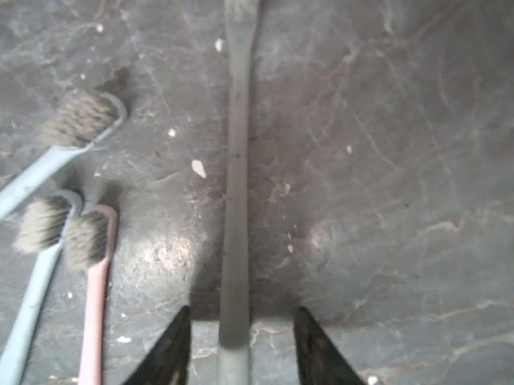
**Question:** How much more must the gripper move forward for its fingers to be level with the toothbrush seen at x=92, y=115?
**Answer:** Close to 0.8 centimeters.

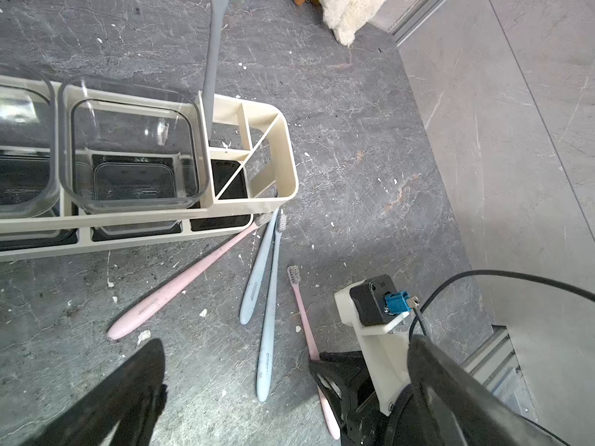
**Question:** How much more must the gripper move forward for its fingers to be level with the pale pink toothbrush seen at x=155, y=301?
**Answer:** Close to 10.3 centimeters.

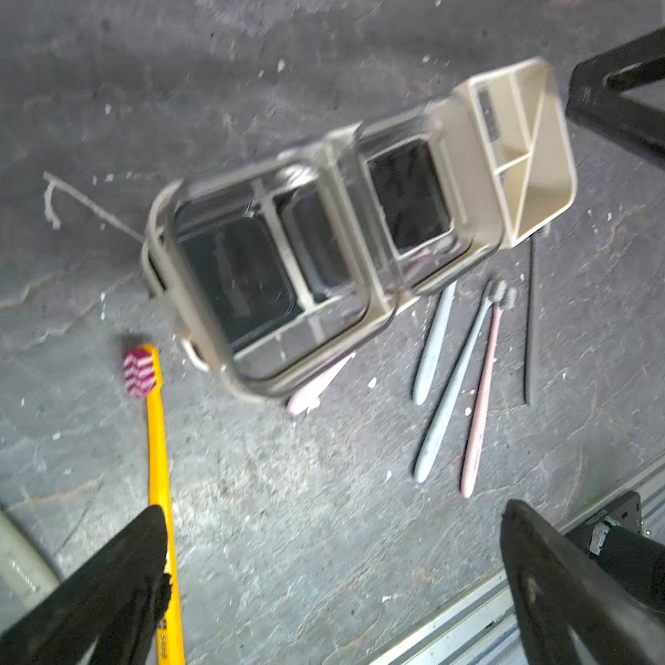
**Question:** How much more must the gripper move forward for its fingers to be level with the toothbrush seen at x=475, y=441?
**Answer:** Close to 19.3 centimeters.

